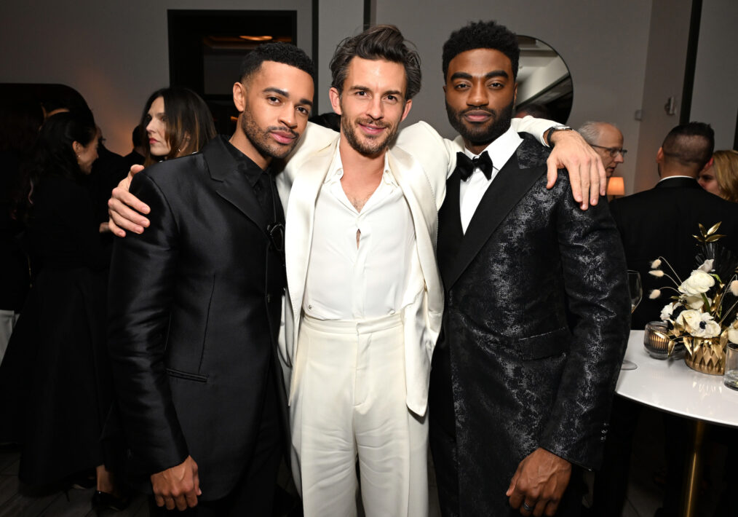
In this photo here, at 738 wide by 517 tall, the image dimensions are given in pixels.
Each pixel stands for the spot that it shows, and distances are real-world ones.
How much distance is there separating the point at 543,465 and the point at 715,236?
1.23 m

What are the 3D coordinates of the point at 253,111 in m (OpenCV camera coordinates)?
(-0.36, -0.46, 1.55)

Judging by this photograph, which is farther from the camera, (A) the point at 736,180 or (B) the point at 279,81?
(A) the point at 736,180

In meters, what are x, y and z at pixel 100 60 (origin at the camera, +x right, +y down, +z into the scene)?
(-3.05, -2.24, 5.64)

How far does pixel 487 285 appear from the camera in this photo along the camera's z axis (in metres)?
1.44

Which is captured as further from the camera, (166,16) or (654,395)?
(166,16)

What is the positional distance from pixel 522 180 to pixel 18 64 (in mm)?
6487

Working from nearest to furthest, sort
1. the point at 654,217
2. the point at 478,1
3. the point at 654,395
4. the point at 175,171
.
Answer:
the point at 175,171
the point at 654,395
the point at 654,217
the point at 478,1

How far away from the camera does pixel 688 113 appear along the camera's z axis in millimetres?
4176

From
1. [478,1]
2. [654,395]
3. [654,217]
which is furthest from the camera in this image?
[478,1]

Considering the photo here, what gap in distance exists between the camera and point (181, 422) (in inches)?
55.3

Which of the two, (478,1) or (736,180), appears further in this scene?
(478,1)

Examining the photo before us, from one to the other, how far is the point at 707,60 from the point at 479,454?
4228mm

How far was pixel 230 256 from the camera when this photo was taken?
4.64 ft

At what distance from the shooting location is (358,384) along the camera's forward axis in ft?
5.33

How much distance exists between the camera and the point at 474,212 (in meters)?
1.49

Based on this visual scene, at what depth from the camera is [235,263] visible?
1421 mm

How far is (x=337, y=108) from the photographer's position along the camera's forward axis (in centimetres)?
169

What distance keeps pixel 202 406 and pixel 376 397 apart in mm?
544

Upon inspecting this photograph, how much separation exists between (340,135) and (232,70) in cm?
848

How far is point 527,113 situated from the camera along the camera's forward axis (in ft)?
12.9

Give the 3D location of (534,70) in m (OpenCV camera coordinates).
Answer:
(1.63, -1.85, 4.90)

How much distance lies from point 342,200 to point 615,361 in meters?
0.93
